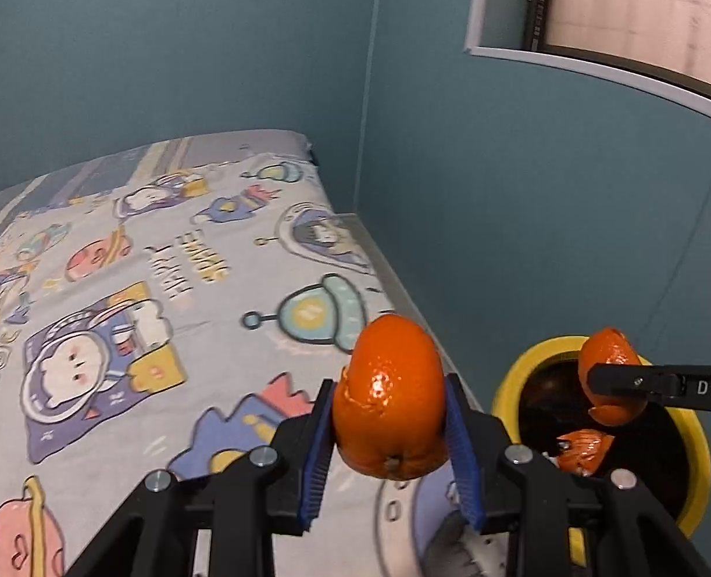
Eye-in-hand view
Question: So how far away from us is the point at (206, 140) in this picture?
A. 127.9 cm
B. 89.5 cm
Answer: A. 127.9 cm

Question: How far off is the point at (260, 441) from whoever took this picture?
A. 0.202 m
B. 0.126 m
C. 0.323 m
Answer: C. 0.323 m

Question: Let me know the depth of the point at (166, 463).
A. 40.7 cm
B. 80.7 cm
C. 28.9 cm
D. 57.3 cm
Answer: C. 28.9 cm

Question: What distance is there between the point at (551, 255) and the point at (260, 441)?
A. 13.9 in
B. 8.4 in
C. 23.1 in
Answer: C. 23.1 in

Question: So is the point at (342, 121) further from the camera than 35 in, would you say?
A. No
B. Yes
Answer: B. Yes

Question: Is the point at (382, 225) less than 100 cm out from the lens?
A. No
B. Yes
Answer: A. No

